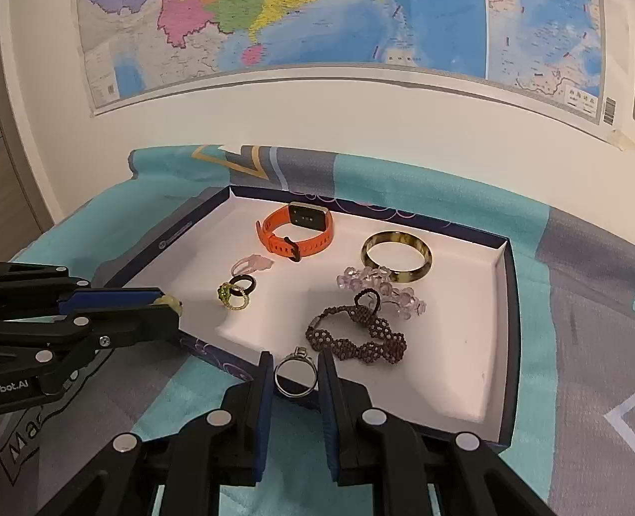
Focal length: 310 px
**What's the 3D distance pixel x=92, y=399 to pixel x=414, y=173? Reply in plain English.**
Roughly 0.368 meters.

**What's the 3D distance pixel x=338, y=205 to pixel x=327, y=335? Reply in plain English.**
Roughly 0.141 meters.

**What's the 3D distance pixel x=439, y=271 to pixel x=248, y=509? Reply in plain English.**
Roughly 0.224 meters.

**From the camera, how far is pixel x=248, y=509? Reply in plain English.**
I'd estimate 0.113 meters.

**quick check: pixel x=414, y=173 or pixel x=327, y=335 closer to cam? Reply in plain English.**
Pretty sure it's pixel x=327, y=335.

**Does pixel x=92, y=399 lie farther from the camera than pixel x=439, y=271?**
no

